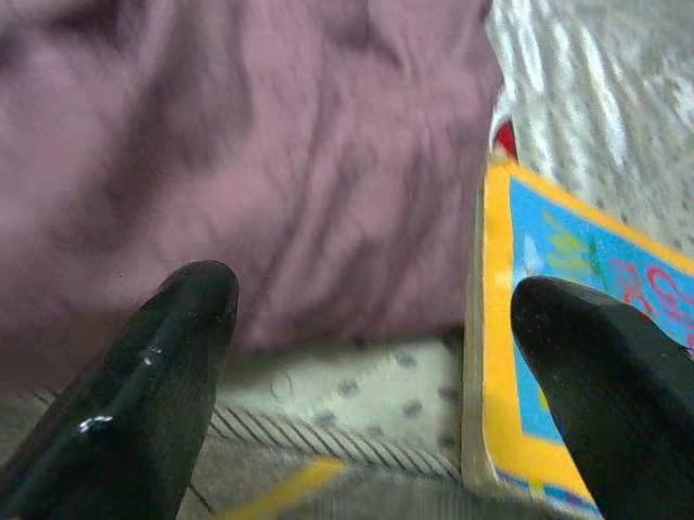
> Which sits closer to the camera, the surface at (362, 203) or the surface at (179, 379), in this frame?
the surface at (179, 379)
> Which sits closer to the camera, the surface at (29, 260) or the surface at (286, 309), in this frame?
the surface at (29, 260)
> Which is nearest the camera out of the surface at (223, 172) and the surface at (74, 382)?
the surface at (74, 382)
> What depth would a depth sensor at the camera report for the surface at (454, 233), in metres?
0.16 m
